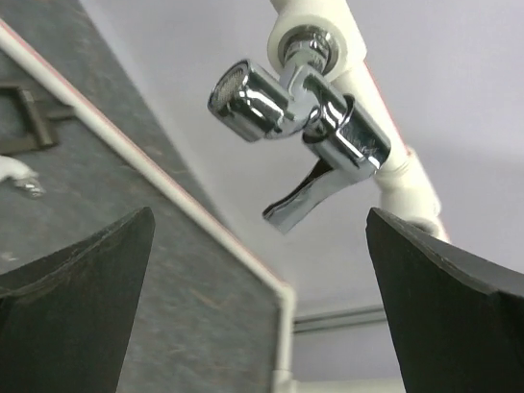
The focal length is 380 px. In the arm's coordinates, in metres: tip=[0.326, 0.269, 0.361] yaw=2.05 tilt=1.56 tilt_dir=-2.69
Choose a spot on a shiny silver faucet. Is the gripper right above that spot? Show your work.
Shiny silver faucet: pixel (260, 107)
Spot straight below the gripper: left of the image
Error right in the image ≈ -0.039 m, ignoring height (the point only appears right of the landing spot because of the viewpoint)
Error up in the image ≈ 0.012 m
Image right, in the arm's axes = (cos(yaw), sin(yaw)) = (cos(2.05), sin(2.05)) = (-0.461, 0.887)
Image up, in the arm's axes = (-sin(yaw), cos(yaw)) = (-0.887, -0.461)
Move = error right × image right + error up × image up = -0.039 × (-0.461, 0.887) + 0.012 × (-0.887, -0.461) = (0.007, -0.040) m
New position = tip + move = (0.326, 0.269) + (0.007, -0.040) = (0.333, 0.229) m
Length of the move = √(0.007² + (-0.040)²) = 0.041 m
Lined up (within 0.02 m)? 0.041 ≥ 0.02, so no
